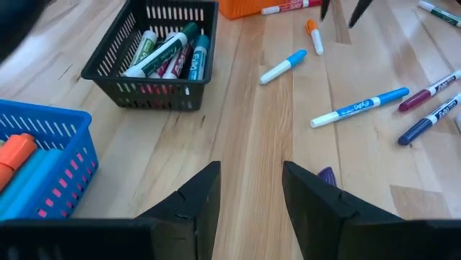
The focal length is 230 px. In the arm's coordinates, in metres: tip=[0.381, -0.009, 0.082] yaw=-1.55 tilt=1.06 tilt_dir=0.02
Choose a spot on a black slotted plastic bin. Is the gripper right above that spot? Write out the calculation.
Black slotted plastic bin: at (160, 15)
Going straight down, the gripper lands at: (245, 234)
Gap right in the image ≈ -0.100 m
Gap up in the image ≈ 0.250 m
Image right, in the arm's axes = (cos(yaw), sin(yaw)) = (cos(-1.55), sin(-1.55)) = (0.021, -1.000)
Image up, in the arm's axes = (-sin(yaw), cos(yaw)) = (1.000, 0.021)
Move = gap right × image right + gap up × image up = -0.100 × (0.021, -1.000) + 0.250 × (1.000, 0.021) = (0.248, 0.105) m
Target = tip + move = (0.381, -0.009) + (0.248, 0.105) = (0.629, 0.096) m
Distance to move = √(0.248² + 0.105²) = 0.269 m
Lined up (within 0.02 m)? 0.269 ≥ 0.02, so no
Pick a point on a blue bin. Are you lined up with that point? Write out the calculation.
Blue bin: at (56, 126)
Going straight down, the gripper lands at: (245, 234)
Gap right in the image ≈ -0.148 m
Gap up in the image ≈ 0.065 m
Image right, in the arm's axes = (cos(yaw), sin(yaw)) = (cos(-1.55), sin(-1.55)) = (0.021, -1.000)
Image up, in the arm's axes = (-sin(yaw), cos(yaw)) = (1.000, 0.021)
Move = gap right × image right + gap up × image up = -0.148 × (0.021, -1.000) + 0.065 × (1.000, 0.021) = (0.062, 0.149) m
Target = tip + move = (0.381, -0.009) + (0.062, 0.149) = (0.443, 0.140) m
Distance to move = √(0.062² + 0.149²) = 0.161 m
Lined up (within 0.02 m)? 0.161 ≥ 0.02, so no
